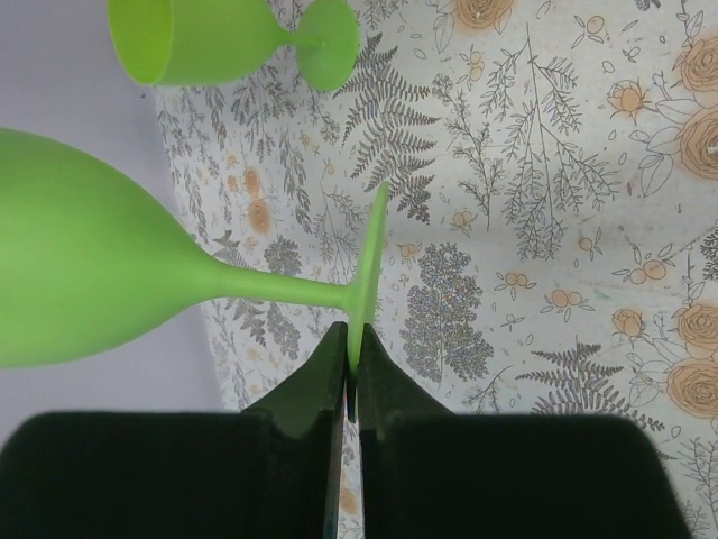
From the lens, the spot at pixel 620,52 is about 252 millimetres away.
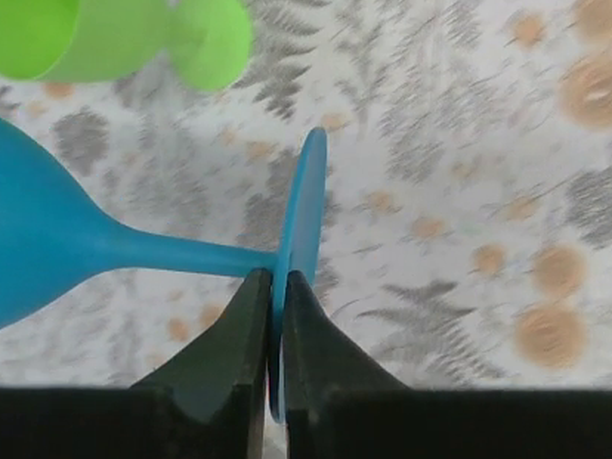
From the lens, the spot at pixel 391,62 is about 366 millimetres away.
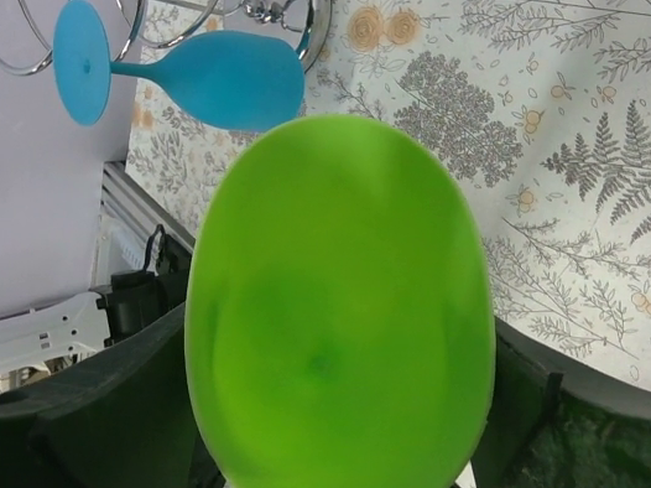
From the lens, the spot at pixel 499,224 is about 391 millimetres away.
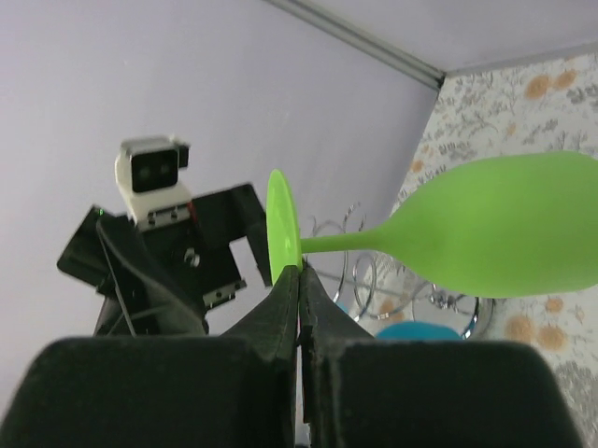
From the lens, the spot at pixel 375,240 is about 185 millimetres away.
